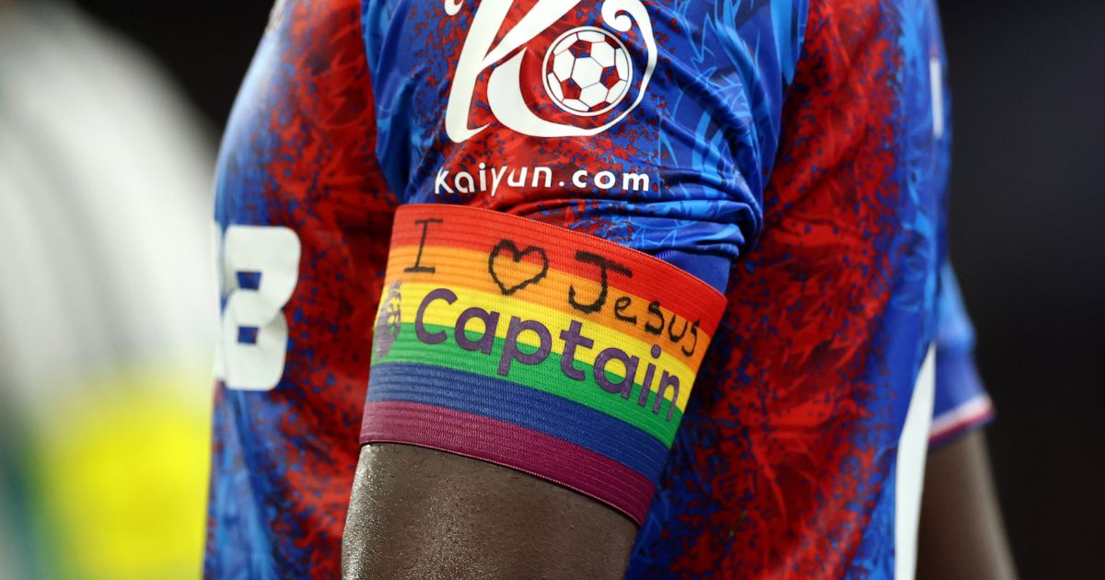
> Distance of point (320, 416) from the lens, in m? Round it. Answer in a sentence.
Point (320, 416) has a depth from the camera of 0.76 m.
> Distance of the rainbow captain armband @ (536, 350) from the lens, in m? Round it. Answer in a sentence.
The rainbow captain armband @ (536, 350) has a depth from the camera of 0.61 m.
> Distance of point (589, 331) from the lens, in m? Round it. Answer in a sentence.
Point (589, 331) has a depth from the camera of 0.61 m.
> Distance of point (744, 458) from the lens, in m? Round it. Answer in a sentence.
Point (744, 458) has a depth from the camera of 0.72 m.
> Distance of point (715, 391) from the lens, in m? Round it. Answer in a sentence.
Point (715, 391) has a depth from the camera of 0.71 m.
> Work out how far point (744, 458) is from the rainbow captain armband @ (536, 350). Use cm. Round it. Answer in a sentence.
The 3D distance between point (744, 458) and the rainbow captain armband @ (536, 350) comes to 15 cm.
